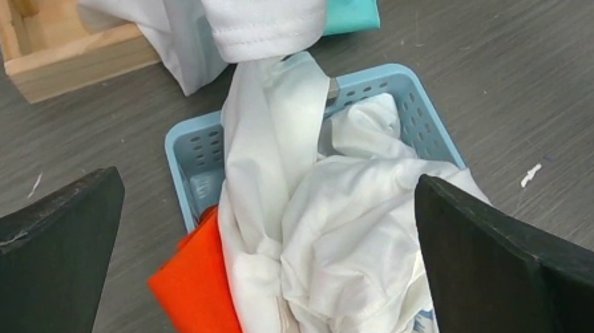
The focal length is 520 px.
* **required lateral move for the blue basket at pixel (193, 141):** left
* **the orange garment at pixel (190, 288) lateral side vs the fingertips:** left
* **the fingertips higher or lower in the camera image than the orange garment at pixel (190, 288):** higher
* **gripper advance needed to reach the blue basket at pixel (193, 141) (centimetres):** 16.5
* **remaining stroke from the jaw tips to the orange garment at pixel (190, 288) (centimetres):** 4.2
